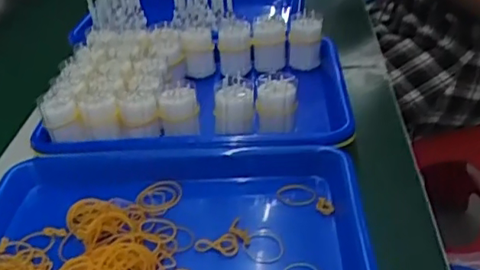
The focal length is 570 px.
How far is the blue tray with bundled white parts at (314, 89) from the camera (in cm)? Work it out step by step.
Endpoints: (34, 130), (354, 120)
Actual size ≈ 36.5 cm
Size in the image = sqrt((354 - 34)^2 + (130 - 120)^2) = 320 px
Depth = focal length * actual size / size in the image = 570 * 36.5 / 320 = 65.0 cm
